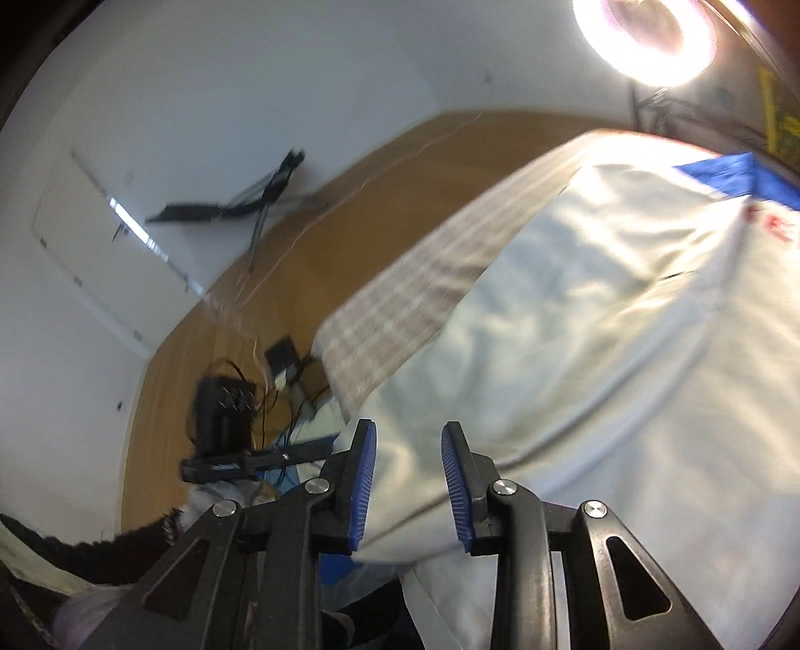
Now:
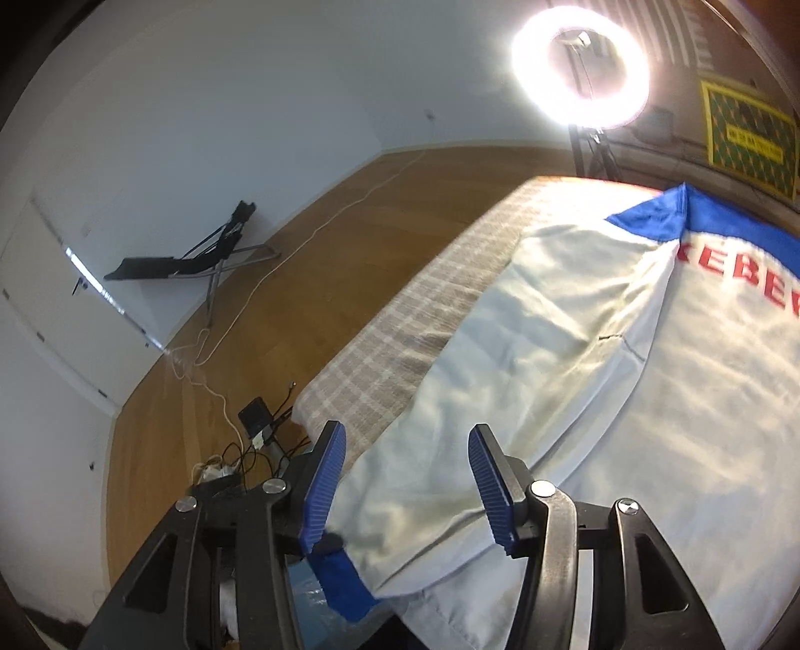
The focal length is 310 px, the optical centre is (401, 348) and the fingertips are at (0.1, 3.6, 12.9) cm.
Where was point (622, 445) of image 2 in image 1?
[688, 404]
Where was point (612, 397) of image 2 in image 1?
[677, 345]
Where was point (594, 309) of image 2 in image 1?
[657, 249]
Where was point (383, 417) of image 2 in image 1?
[406, 347]
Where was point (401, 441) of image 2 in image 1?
[422, 373]
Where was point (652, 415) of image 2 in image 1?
[723, 375]
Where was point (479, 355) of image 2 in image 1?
[523, 282]
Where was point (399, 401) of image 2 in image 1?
[426, 330]
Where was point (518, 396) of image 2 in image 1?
[567, 329]
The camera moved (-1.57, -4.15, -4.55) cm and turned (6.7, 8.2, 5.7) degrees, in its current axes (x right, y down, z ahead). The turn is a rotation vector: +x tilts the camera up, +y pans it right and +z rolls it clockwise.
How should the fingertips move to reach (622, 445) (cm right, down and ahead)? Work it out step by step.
Same point in image 1: (688, 404)
Lens distortion: too large to triangulate
Depth ≈ 18.4 cm
Right of the camera ≈ 17.0 cm
Down from the camera ≈ 7.5 cm
Offset = (right, down, depth) - fingertips = (17.0, 7.5, 18.4) - (0.1, 3.6, 12.9) = (16.9, 3.9, 5.5) cm
Is that point where the fingertips would close? no
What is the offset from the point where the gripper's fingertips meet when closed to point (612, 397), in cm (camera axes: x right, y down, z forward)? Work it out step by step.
Same point in image 1: (677, 345)
Lens distortion: too large to triangulate
Depth ≈ 21.0 cm
Right of the camera ≈ 17.5 cm
Down from the camera ≈ 4.1 cm
Offset = (right, down, depth) - fingertips = (17.5, 4.1, 21.0) - (0.1, 3.6, 12.9) = (17.4, 0.5, 8.1) cm
Is that point where the fingertips would close? no
